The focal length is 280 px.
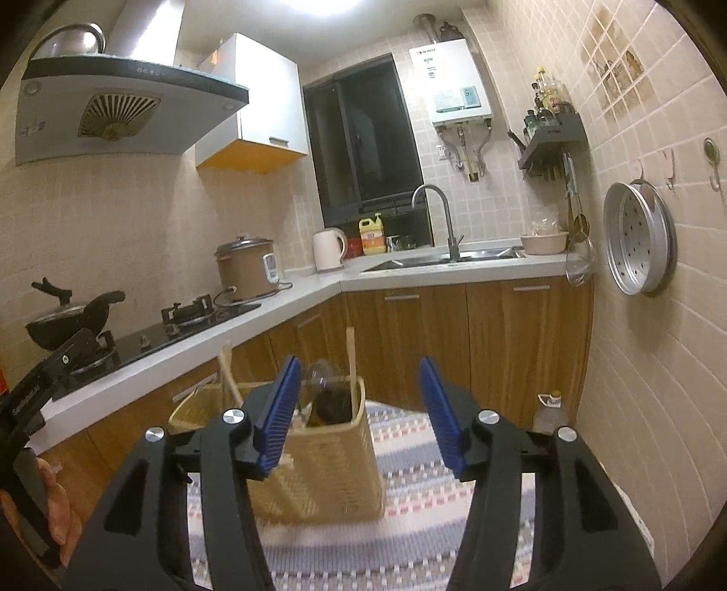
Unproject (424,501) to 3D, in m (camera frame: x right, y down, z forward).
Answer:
(0.065, 0.216, 0.234)

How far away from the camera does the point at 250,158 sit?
123.4 cm

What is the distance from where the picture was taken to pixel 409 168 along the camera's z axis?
1.522 m

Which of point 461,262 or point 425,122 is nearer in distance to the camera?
point 461,262

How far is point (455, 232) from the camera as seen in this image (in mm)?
1486

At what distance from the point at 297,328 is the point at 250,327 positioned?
23.2cm

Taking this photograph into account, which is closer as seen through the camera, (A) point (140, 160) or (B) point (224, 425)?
(B) point (224, 425)

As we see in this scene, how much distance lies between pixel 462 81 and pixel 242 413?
1.653 meters

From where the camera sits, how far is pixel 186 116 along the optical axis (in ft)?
2.354

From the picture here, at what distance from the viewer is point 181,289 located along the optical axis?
106.2cm

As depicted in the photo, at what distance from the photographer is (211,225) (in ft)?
3.982

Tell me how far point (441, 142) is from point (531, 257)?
85.2 centimetres

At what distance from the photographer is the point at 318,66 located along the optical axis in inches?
58.62

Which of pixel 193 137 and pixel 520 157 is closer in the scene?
pixel 193 137

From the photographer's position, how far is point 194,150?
3.548 ft

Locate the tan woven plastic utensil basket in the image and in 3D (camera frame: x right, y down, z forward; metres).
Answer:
(327,468), at (-0.028, 0.136, 0.192)

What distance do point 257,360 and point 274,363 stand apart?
7.2 centimetres

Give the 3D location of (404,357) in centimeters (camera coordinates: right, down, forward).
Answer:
(17.8, 25.6, 116.2)
